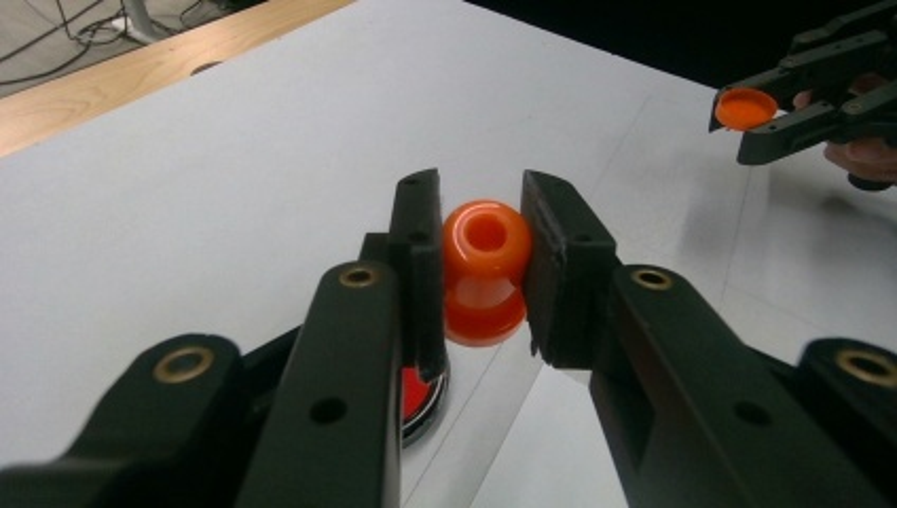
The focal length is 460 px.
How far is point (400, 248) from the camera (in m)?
0.078
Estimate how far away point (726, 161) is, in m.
0.348
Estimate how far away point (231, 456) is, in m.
0.057
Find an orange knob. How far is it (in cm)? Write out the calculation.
Location: (487, 242)
Edge pixels: (486, 202), (486, 343)
Size in pixels = 343 − 202 = 141 px
Actual size ≈ 3.1 cm
Distance = focal length × actual size / size in pixels = 460 × 3.1 / 141 = 10.1 cm
